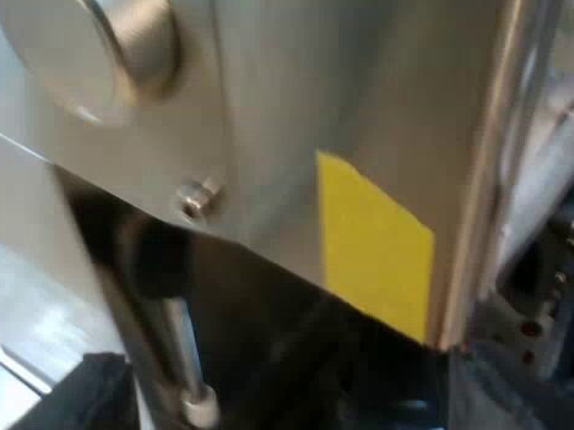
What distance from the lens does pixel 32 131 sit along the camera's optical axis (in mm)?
203

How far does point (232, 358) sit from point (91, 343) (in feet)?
0.233

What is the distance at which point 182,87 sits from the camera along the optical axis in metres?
0.156

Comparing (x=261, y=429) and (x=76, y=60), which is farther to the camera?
(x=261, y=429)

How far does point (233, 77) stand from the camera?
145 millimetres

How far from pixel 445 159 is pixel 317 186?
0.032 metres

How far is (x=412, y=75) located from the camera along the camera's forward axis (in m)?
0.120

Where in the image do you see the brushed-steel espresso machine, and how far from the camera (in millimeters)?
(357,79), 127 millimeters

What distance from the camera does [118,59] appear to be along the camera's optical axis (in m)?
0.144

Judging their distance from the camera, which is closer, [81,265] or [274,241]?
[274,241]

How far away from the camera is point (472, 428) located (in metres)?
0.106

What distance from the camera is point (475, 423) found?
0.344 ft

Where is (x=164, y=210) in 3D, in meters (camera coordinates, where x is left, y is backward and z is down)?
(0.031, -0.189, -0.001)

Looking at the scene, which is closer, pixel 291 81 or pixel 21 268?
pixel 291 81

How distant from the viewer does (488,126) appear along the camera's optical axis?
11.9cm

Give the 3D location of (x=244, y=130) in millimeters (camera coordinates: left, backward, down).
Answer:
(9, -153, -17)

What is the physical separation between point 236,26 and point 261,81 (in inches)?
0.44

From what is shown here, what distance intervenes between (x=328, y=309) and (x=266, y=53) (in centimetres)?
25.0
